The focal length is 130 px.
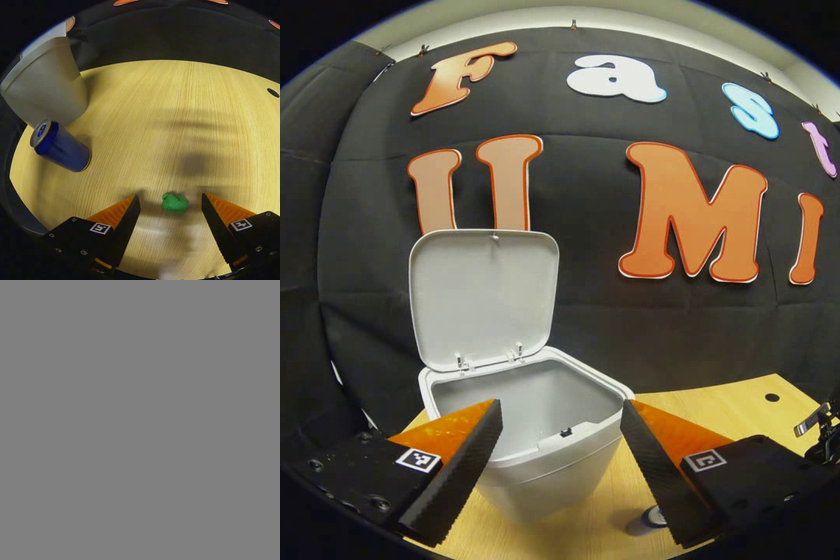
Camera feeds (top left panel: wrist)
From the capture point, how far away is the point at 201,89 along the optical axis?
0.817ft

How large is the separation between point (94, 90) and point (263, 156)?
1.538 ft

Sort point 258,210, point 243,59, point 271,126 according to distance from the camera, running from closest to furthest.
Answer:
1. point 258,210
2. point 271,126
3. point 243,59

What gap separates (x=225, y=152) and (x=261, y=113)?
157 mm

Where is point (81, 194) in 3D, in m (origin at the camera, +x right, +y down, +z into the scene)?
(-0.107, 0.103, 0.184)

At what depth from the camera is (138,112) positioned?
0.247 metres

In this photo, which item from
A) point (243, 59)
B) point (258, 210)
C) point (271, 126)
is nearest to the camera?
point (258, 210)

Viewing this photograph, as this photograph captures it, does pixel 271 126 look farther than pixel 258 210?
Yes

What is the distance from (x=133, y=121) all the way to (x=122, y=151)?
2.80 inches

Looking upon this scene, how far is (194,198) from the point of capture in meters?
0.141

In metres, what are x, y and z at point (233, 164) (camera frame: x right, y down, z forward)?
(0.137, 0.041, 0.147)

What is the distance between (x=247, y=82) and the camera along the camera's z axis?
235 millimetres

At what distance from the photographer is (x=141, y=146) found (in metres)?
0.203

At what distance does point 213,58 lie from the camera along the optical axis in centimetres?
31.4

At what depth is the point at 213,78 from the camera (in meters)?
0.267

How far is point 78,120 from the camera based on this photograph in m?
0.291

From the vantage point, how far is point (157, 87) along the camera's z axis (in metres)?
0.286

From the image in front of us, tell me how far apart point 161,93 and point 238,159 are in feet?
0.727

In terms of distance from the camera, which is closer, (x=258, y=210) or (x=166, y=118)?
(x=258, y=210)

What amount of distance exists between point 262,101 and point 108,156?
378 mm

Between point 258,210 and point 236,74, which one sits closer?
point 258,210

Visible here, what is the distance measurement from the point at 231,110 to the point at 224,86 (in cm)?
10.3

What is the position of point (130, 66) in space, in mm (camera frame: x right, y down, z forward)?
(-54, -318, 415)
